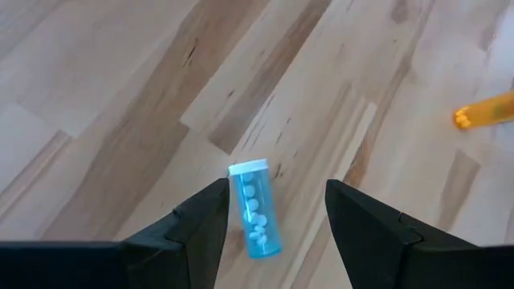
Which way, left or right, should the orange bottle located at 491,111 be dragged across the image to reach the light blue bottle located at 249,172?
left

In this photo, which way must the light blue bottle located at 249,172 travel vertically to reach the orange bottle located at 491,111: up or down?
up

